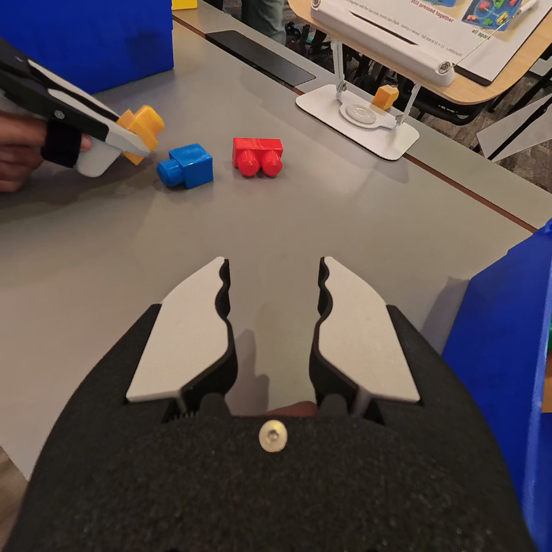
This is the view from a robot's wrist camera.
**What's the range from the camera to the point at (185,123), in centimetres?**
34.5 cm.

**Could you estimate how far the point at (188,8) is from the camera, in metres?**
0.575 m.

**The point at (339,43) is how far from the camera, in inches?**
14.5 in.

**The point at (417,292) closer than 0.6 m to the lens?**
Yes.

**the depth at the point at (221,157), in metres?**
0.322 m.

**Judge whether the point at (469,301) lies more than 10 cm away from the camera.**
Yes.

